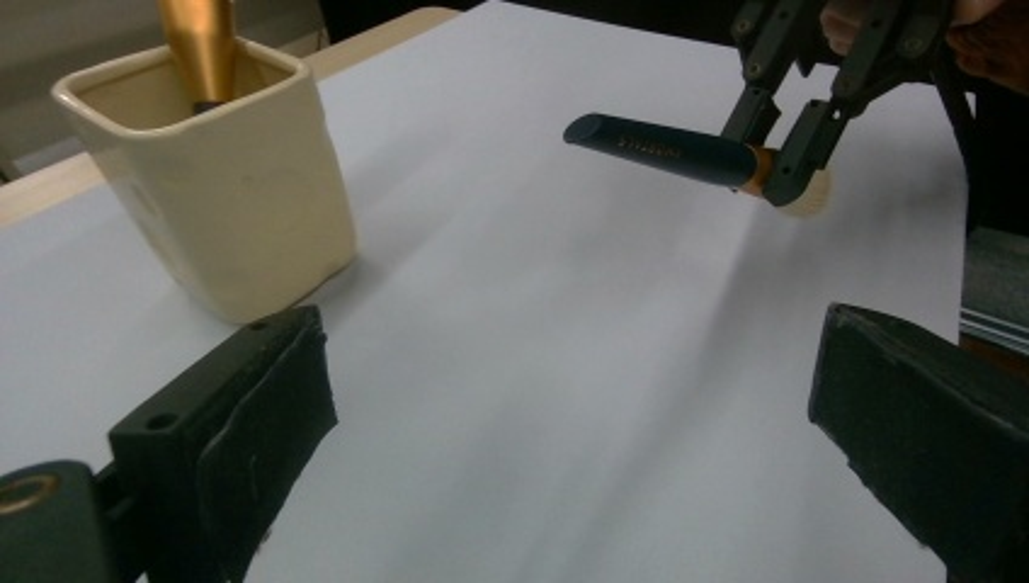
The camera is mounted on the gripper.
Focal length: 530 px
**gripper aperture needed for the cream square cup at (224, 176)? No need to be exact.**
~10 centimetres

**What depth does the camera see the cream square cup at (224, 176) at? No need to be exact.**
~21 centimetres

